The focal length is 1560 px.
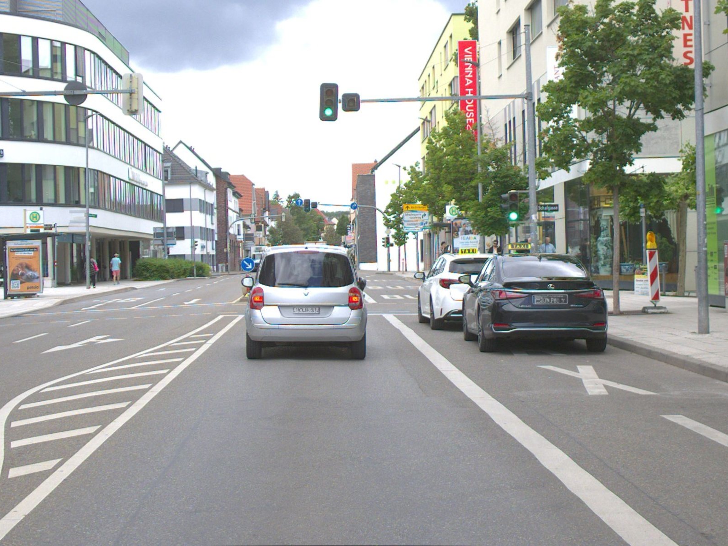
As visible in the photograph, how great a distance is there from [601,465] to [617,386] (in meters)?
6.52

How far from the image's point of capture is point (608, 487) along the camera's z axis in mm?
9852

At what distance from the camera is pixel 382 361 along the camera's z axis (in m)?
21.0

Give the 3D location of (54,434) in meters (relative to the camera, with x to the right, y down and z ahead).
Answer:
(-2.45, 1.27, 12.30)

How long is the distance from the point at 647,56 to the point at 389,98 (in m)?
13.5

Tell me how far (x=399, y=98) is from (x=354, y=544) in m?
36.0

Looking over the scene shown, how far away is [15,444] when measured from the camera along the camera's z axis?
11.7 metres

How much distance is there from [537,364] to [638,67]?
11.6 m

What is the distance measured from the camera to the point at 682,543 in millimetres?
7864

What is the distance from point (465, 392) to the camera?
1644 cm

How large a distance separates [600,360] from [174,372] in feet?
20.3

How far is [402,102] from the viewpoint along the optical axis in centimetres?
4332

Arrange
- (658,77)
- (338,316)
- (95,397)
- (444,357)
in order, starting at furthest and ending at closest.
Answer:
(658,77)
(444,357)
(338,316)
(95,397)

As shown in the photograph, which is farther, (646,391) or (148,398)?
(646,391)

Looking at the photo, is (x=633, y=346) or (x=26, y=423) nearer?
(x=26, y=423)

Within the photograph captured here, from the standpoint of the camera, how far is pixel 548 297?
71.7 ft

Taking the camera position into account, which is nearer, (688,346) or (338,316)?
(338,316)

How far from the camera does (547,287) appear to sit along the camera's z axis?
71.8 ft

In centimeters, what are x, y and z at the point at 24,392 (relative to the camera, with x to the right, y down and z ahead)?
(-358, 126, 1639)

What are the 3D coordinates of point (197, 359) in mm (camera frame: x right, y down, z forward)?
(-2221, 1140, 20761)

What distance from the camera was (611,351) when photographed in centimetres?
2287

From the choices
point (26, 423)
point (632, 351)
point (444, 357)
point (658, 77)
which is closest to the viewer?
point (26, 423)

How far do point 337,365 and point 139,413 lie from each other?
20.7ft
